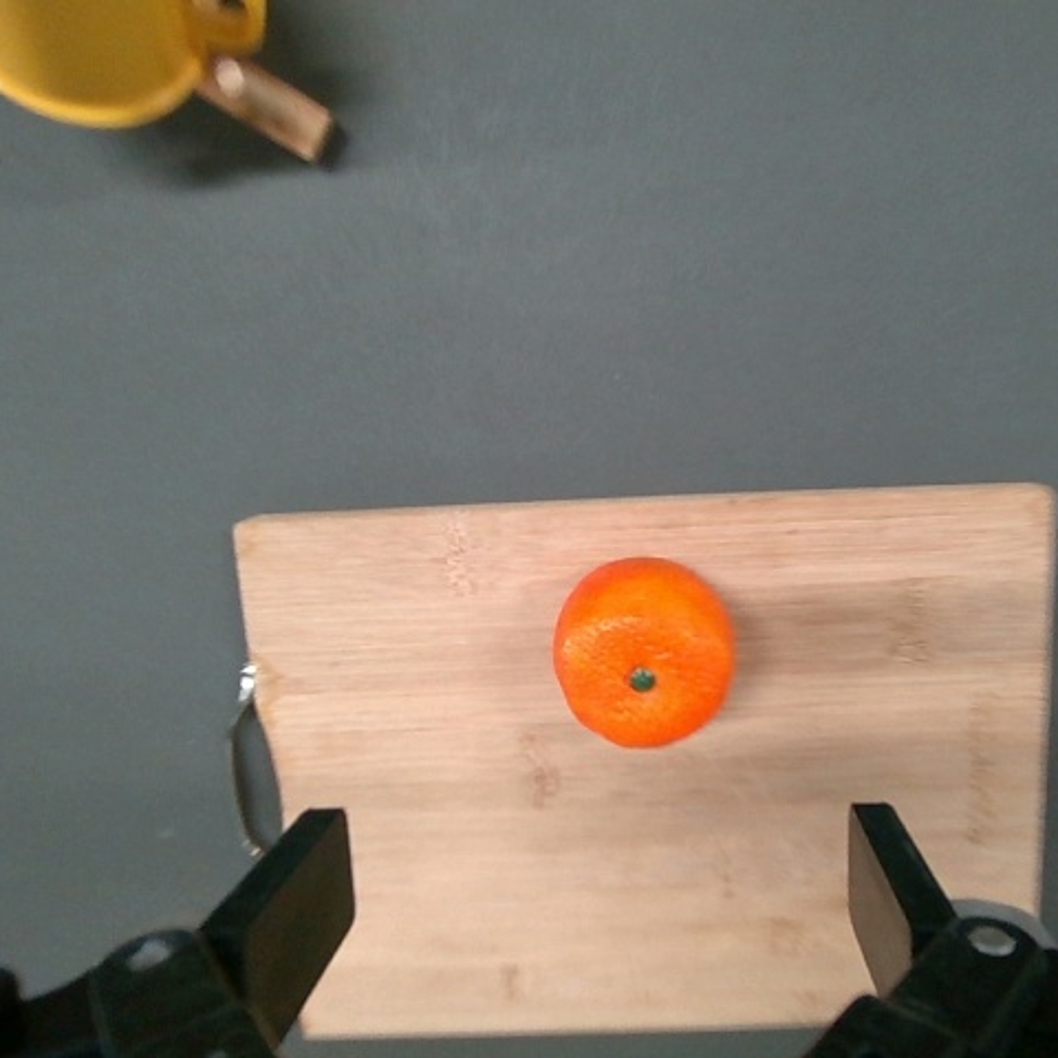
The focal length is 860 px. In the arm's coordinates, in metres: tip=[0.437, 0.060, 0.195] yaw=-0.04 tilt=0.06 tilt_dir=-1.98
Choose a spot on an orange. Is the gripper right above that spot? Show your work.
Orange: at (642, 640)
Spot straight below the gripper: (636, 659)
Gap right in the image ≈ 0.002 m
Gap up in the image ≈ 0.007 m
Image right, in the arm's axes = (cos(yaw), sin(yaw)) = (cos(-0.04), sin(-0.04)) = (0.999, -0.040)
Image up, in the arm's axes = (-sin(yaw), cos(yaw)) = (0.040, 0.999)
Move = gap right · image right + gap up · image up = 0.002 · (0.999, -0.040) + 0.007 · (0.040, 0.999) = (0.002, 0.007) m
New position = tip + move = (0.437, 0.060) + (0.002, 0.007) = (0.439, 0.067) m
Distance to move = √(0.002² + 0.007²) = 0.007 m
Lined up (within 0.02 m)? 0.007 < 0.02, so yes
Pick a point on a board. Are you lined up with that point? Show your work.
Board: at (558, 880)
Spot straight below the gripper: (636, 659)
Gap right in the image ≈ -0.039 m
Gap up in the image ≈ -0.116 m
Image right, in the arm's axes = (cos(yaw), sin(yaw)) = (cos(-0.04), sin(-0.04)) = (0.999, -0.040)
Image up, in the arm's axes = (-sin(yaw), cos(yaw)) = (0.040, 0.999)
Move = gap right · image right + gap up · image up = -0.039 · (0.999, -0.040) + (-0.116) · (0.040, 0.999) = (-0.044, -0.114) m
New position = tip + move = (0.437, 0.060) + (-0.044, -0.114) = (0.393, -0.054) m
Distance to move = √((-0.044)² + (-0.114)²) = 0.122 m
Lined up (within 0.02 m)? 0.122 ≥ 0.02, so no
